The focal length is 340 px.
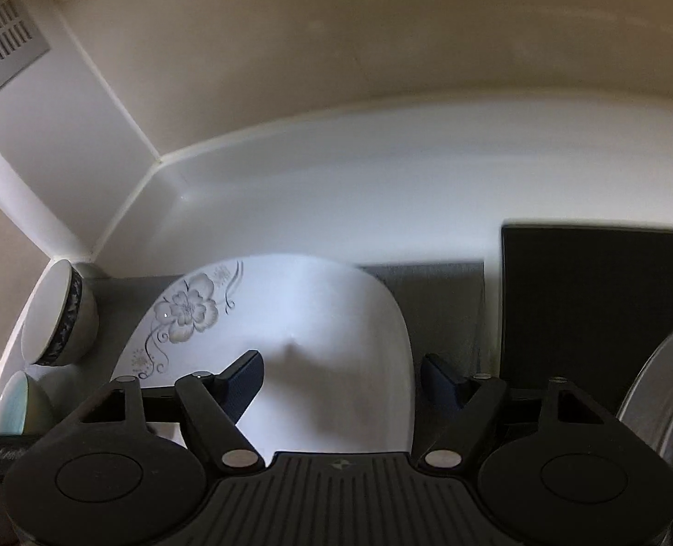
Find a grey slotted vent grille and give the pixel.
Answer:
(7, 29)

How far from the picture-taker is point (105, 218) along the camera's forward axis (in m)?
0.296

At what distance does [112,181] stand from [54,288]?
133mm

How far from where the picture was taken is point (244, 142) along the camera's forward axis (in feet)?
1.098

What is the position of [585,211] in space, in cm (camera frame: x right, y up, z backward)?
(16.2, 4.2, -18.2)

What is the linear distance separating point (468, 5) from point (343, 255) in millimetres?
219

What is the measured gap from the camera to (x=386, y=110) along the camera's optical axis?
0.278 meters

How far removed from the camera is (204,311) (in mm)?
193

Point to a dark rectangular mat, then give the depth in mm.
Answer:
(595, 310), 148 mm

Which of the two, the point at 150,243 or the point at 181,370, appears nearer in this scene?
the point at 181,370

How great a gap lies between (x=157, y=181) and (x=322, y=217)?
21.3 cm

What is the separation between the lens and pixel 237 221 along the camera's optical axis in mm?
299

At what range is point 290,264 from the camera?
181 millimetres

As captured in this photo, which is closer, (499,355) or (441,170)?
(499,355)

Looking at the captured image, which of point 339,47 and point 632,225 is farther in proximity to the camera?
point 339,47

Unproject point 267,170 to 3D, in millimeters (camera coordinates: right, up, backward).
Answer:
(-68, 102, -331)

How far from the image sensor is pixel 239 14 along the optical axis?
239 mm

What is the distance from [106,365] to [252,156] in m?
0.250

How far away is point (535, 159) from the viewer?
225mm
